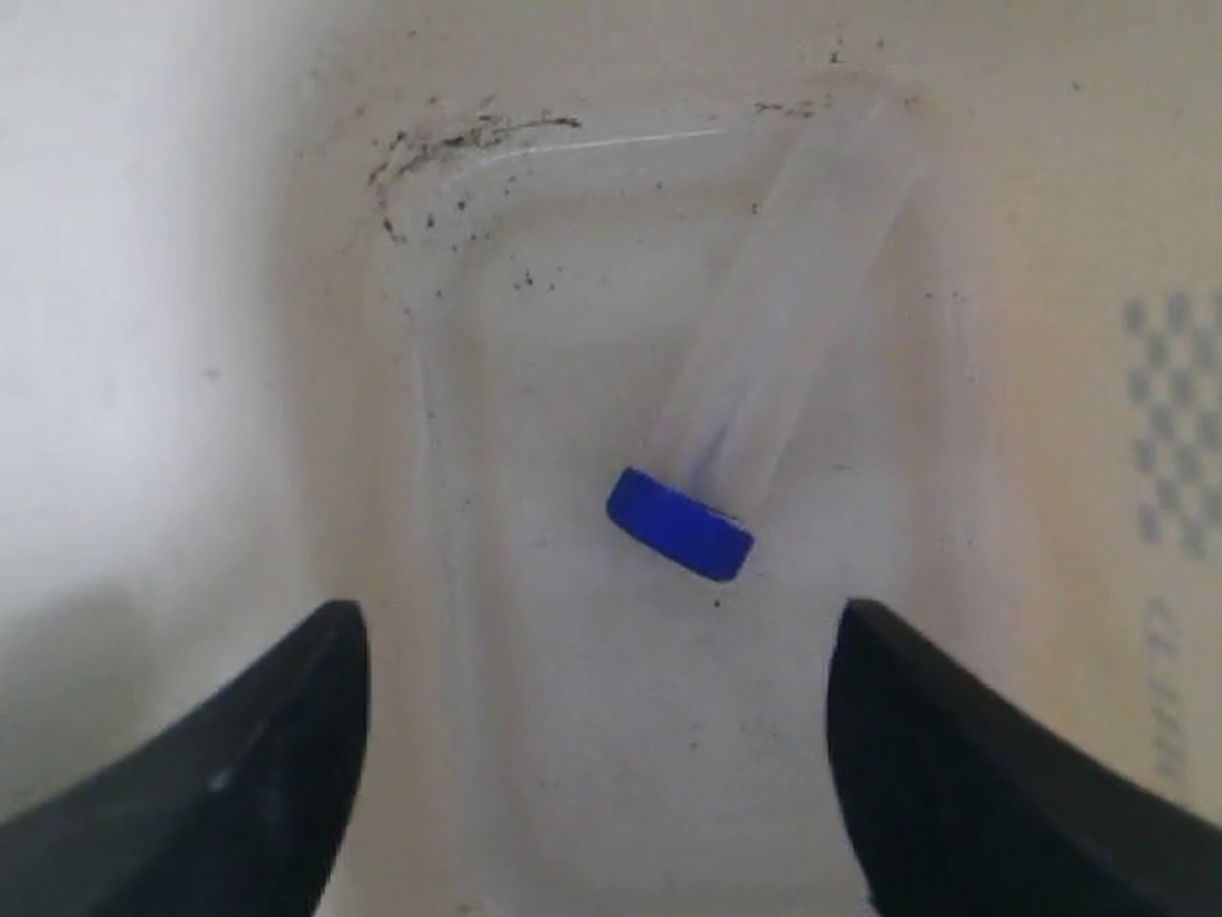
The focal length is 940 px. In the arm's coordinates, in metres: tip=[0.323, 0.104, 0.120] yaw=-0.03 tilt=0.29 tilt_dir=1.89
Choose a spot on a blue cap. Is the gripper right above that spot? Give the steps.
Blue cap: pixel (684, 530)
Spot straight below the gripper: (638, 534)
Offset right in the picture ≈ 0.010 m
Offset up in the picture ≈ 0.001 m
Picture right, in the arm's axes = (cos(yaw), sin(yaw)) = (cos(-0.03), sin(-0.03)) = (1.000, -0.030)
Picture up, in the arm's axes = (-sin(yaw), cos(yaw)) = (0.030, 1.000)
Move = offset right × picture right + offset up × picture up = 0.010 × (1.000, -0.030) + 0.001 × (0.030, 1.000) = (0.010, 0.001) m
New position = tip + move = (0.323, 0.104) + (0.010, 0.001) = (0.333, 0.105) m
Length of the move = √(0.010² + 0.001²) = 0.010 m
Lined up (within 0.02 m)? 0.010 < 0.02, so yes
